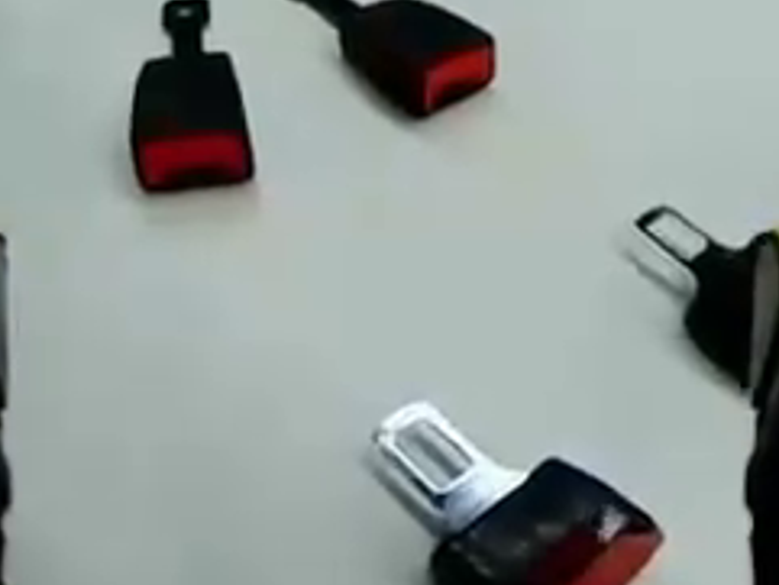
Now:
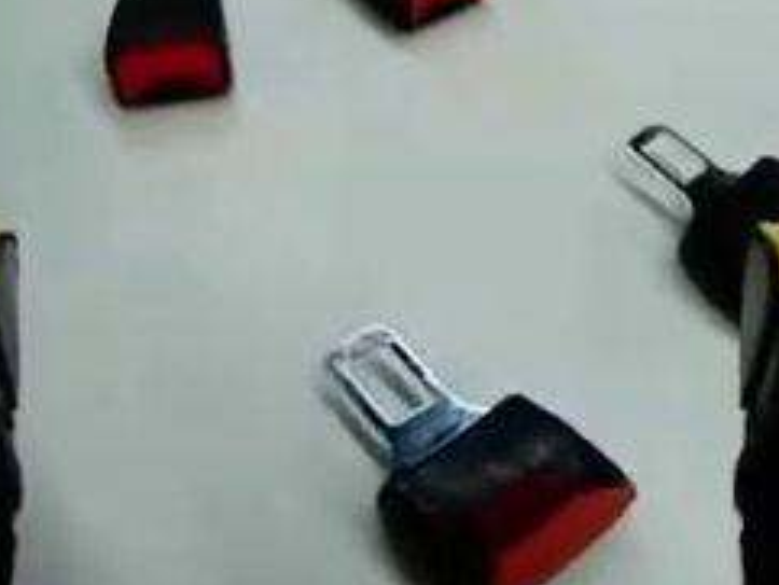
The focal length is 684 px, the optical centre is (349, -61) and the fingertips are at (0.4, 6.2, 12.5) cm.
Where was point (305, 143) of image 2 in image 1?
[328, 230]
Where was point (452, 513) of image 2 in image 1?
[505, 569]
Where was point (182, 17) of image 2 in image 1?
[202, 105]
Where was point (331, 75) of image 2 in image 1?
[347, 163]
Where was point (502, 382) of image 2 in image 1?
[537, 448]
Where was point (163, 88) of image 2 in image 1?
[186, 175]
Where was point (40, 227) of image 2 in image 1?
[68, 308]
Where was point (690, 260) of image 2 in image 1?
[696, 330]
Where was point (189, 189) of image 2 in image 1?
[216, 276]
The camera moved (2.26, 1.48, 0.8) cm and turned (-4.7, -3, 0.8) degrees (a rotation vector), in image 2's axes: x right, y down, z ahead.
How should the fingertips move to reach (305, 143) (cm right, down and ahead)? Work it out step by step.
Same point in image 1: (328, 230)
Lens distortion: large, but it has little effect on this depth
Without the rotation = (328, 230) rotated by (4.7, 3, -0.8) degrees = (367, 166)
Parallax in x = 367 - 305 = 62 px
Pixels from centre = 367 - 349 = 18 px
Depth = (focal length * move right - pixels from centre * move ahead) / parallax = (684 * 2.26 - 18 * 0.8) / 62 = (1545.84 - 14.4) / 62 = 1531.44 / 62 = 24.7 cm
Right of the camera ~ -1.7 cm
Down from the camera ~ 7.7 cm
From the fingertips = (right, down, depth) - fingertips = (-1.7, 7.7, 24.7) - (0.4, 6.2, 12.5) = (-2.1, 1.5, 12.2) cm
Between the fingers? no
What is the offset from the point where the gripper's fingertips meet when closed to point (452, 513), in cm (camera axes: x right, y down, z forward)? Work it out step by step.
Same point in image 1: (505, 569)
Lens distortion: too large to triangulate
Depth by eye ~ 10.7 cm
Right of the camera ~ 2.2 cm
Down from the camera ~ 12.3 cm
From the fingertips = (right, down, depth) - fingertips = (2.2, 12.3, 10.7) - (0.4, 6.2, 12.5) = (1.8, 6.1, -1.8) cm
Between the fingers? no
